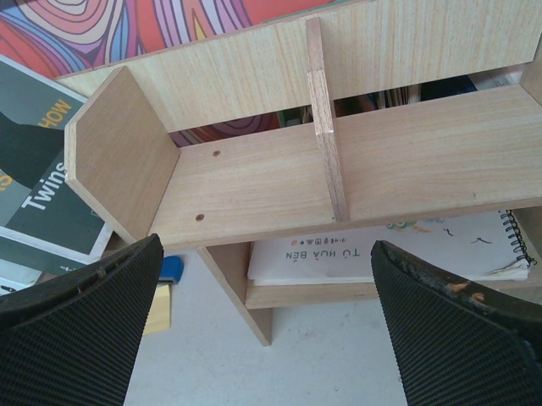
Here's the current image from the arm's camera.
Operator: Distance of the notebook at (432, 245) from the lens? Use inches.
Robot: 13.8 inches
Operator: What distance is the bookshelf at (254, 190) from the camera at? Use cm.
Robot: 31.7 centimetres
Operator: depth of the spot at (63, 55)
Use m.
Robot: 0.614 metres
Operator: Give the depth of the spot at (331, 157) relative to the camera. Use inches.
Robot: 8.7 inches
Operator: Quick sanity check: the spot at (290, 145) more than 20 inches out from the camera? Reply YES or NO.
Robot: NO
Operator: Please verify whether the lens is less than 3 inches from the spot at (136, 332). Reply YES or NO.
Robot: NO
